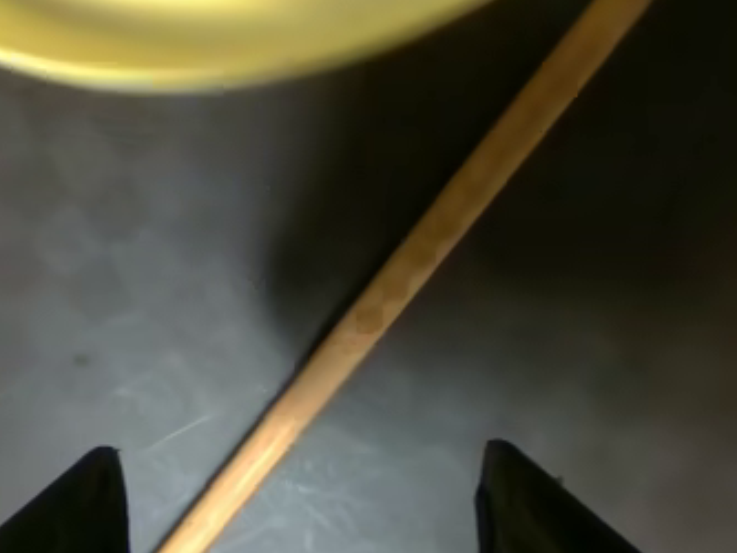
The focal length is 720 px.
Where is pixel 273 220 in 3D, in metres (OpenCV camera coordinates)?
(-0.018, -0.010, 0.130)

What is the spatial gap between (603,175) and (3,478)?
0.426 ft

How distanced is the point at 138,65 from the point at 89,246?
0.036m

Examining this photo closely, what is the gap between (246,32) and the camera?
0.397 feet

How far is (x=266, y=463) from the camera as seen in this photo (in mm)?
138

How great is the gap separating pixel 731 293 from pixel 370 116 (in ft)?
0.223

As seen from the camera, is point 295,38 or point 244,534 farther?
point 244,534

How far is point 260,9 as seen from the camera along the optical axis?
121 millimetres

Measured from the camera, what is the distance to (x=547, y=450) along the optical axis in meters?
0.136

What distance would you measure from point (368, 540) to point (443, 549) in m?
0.014

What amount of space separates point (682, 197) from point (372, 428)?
0.067 meters

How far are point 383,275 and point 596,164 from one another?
40mm

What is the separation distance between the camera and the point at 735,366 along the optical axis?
131 mm

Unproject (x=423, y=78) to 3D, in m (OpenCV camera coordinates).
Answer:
(0.009, -0.034, 0.124)

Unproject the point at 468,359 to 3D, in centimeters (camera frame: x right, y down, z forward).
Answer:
(1.7, 1.5, 13.3)

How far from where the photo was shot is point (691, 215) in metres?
0.126

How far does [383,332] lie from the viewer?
13.3cm

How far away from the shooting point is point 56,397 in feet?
0.454

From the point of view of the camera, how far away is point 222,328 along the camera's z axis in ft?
0.440
